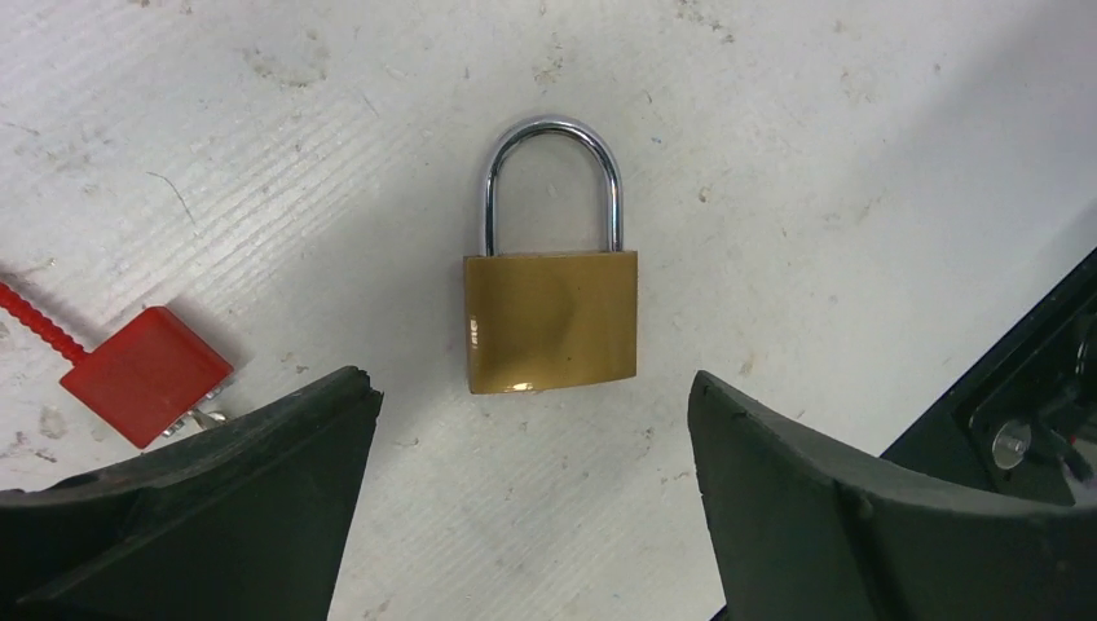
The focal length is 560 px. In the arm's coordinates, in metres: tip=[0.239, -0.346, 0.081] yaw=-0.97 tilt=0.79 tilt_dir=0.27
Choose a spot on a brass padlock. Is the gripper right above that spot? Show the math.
Brass padlock: pixel (550, 303)
Spot straight below the gripper: (482, 341)
Offset right in the image ≈ 0.025 m
Offset up in the image ≈ 0.014 m
Image right, in the arm's axes = (cos(yaw), sin(yaw)) = (cos(-0.97), sin(-0.97)) = (0.565, -0.825)
Image up, in the arm's axes = (-sin(yaw), cos(yaw)) = (0.825, 0.565)
Move = offset right · image right + offset up · image up = 0.025 · (0.565, -0.825) + 0.014 · (0.825, 0.565) = (0.026, -0.013) m
Target = tip + move = (0.239, -0.346) + (0.026, -0.013) = (0.265, -0.359) m
Length of the move = √(0.026² + (-0.013)²) = 0.029 m
Lined up (within 0.02 m)? 0.029 ≥ 0.02, so no
